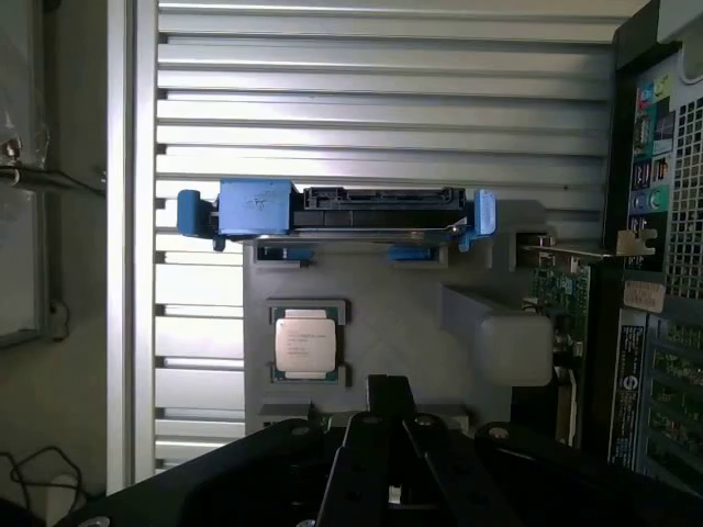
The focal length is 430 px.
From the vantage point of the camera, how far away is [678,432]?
0.881ft

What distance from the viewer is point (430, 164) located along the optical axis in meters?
0.314

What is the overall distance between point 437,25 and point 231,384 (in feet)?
0.994

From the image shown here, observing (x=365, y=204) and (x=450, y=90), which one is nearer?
(x=365, y=204)

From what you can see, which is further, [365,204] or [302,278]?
[302,278]

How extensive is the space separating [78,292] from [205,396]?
1.025 metres

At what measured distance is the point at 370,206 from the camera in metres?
0.162

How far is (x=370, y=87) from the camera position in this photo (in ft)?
1.023

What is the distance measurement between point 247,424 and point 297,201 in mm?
214

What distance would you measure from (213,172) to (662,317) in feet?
1.015

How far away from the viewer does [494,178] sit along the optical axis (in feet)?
1.029

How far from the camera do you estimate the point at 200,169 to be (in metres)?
0.317

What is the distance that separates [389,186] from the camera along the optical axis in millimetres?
316

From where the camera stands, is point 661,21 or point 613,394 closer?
point 661,21

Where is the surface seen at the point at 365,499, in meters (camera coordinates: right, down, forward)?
(0.003, 0.040, 0.075)

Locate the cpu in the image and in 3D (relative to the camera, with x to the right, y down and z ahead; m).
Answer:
[307,344], at (-0.030, 0.052, 0.299)

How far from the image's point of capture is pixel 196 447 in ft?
1.073

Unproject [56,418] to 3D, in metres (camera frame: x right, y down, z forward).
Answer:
(-0.803, 0.411, 1.167)

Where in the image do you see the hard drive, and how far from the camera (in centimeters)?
(379, 203), 16.1 centimeters
